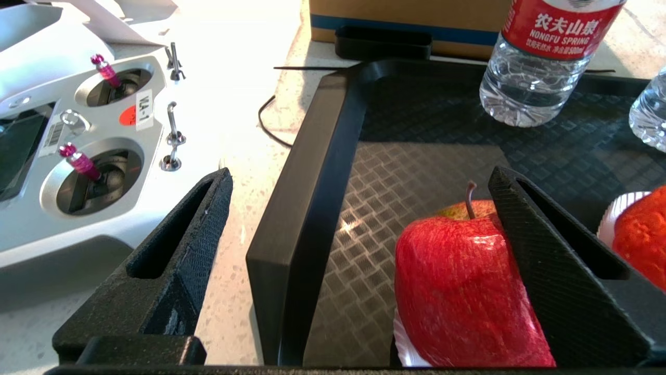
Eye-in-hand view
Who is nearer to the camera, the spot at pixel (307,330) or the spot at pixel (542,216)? the spot at pixel (542,216)
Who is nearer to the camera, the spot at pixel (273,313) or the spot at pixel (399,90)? the spot at pixel (273,313)
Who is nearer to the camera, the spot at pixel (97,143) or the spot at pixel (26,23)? the spot at pixel (97,143)
